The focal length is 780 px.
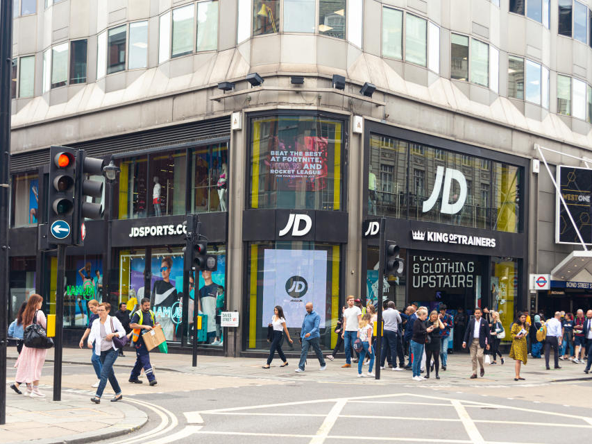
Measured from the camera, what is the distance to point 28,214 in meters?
32.6

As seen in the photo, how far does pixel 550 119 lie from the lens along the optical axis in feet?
109

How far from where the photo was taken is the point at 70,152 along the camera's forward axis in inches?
449

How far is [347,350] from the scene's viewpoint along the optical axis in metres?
20.7

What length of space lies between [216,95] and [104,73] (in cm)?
658

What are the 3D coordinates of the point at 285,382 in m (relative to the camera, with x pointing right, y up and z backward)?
(-0.23, -3.49, -16.92)

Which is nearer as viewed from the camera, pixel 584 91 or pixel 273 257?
pixel 273 257

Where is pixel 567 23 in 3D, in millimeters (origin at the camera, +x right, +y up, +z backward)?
(11954, 8761, -34535)

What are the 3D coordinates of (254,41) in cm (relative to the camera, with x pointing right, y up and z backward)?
(-133, 575, -2478)

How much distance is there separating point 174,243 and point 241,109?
206 inches

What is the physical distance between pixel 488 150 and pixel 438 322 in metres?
13.2

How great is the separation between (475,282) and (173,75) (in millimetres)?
13938

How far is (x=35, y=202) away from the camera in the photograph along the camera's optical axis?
1272 inches

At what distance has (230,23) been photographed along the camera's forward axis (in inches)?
1003

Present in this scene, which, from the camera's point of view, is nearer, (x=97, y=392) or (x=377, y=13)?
(x=97, y=392)

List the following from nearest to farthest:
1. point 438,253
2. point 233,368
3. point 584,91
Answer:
1. point 233,368
2. point 438,253
3. point 584,91

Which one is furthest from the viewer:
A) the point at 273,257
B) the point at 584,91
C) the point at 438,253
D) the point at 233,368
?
the point at 584,91

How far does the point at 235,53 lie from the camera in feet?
83.0

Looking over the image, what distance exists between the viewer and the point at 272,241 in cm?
2407

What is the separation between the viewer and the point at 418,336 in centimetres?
1789

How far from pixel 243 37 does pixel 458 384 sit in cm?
1327

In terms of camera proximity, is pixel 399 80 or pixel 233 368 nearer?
pixel 233 368

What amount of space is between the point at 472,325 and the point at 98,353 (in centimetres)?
1010
